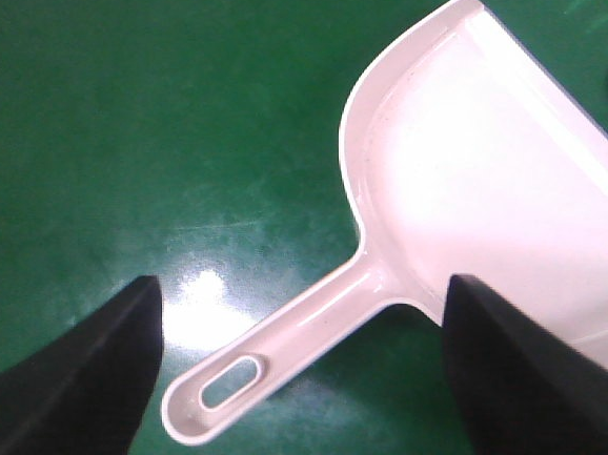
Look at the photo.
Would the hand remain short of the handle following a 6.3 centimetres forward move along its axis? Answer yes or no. Yes.
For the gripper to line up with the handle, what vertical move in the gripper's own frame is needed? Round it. Down by 10 centimetres.
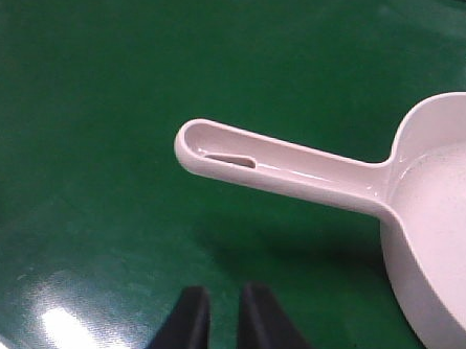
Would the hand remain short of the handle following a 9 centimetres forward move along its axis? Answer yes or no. Yes.
